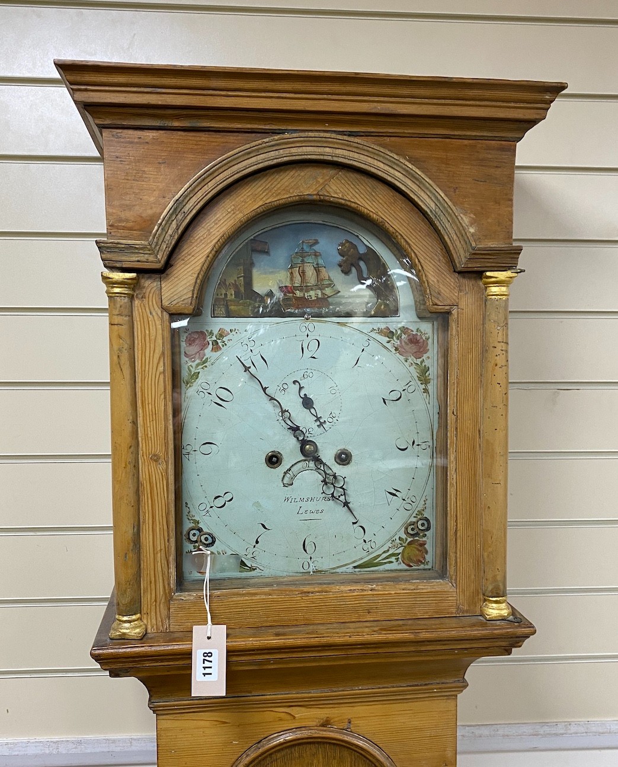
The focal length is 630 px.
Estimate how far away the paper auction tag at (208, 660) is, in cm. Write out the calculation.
Edges: (207, 625), (207, 696)
True size ~ 11.0 cm
Size in pixels = 696 - 625 = 71 px
Depth = focal length * true size / size in pixels = 630 * 11.0 / 71 = 97.6 cm
